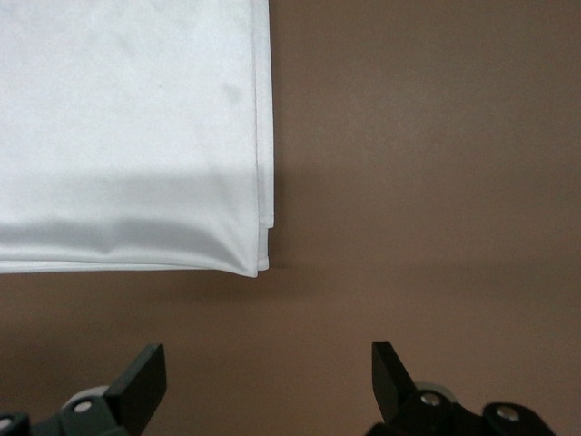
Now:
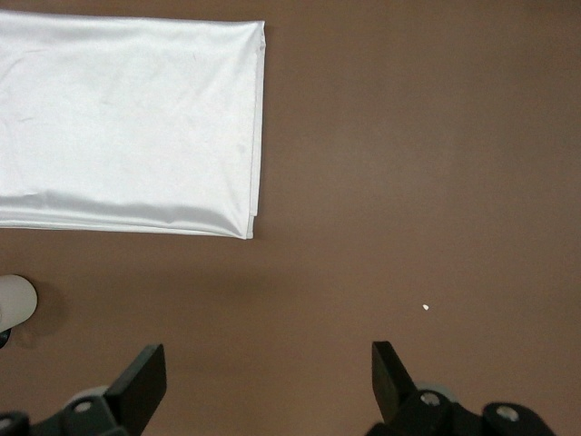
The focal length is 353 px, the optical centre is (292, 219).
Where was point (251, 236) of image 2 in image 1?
[265, 266]
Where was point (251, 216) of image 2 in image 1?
[263, 231]
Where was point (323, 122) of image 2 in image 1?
[396, 25]
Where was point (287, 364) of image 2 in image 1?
out of view
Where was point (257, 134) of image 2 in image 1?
[261, 63]
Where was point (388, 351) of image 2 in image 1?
on the gripper
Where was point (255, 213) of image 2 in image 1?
[270, 223]
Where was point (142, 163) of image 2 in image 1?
[43, 141]
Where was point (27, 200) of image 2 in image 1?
out of view
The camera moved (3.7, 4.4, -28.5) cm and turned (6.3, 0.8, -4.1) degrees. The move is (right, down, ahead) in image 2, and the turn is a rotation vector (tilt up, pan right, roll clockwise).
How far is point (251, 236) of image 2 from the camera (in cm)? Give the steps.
Match in image 1: (265, 266)
Lens distortion: small
Without the rotation = (265, 266) rotated by (-6.3, -0.8, 4.1) degrees = (255, 304)
Disparity in y = 304 - 236 = 68 px
Pixels from centre = 304 - 219 = 85 px
Depth = (focal length * move down - pixels from centre * move ahead) / disparity = (353 * 4.4 - 85 * (-28.5)) / 68 = (1553.2 - (-2422.5)) / 68 = 3975.7 / 68 = 58.5 cm
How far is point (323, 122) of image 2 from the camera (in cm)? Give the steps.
Match in image 1: (396, 25)
Lens distortion: small
Without the rotation = (396, 25) rotated by (-6.3, -0.8, 4.1) degrees = (397, 81)
Disparity in x = 397 - 323 = 74 px
Pixels from centre = 397 - 292 = 105 px
Depth = (focal length * move right - pixels from centre * move ahead) / disparity = (353 * 3.7 - 105 * (-28.5)) / 74 = (1306.1 - (-2992.5)) / 74 = 4298.6 / 74 = 58.1 cm
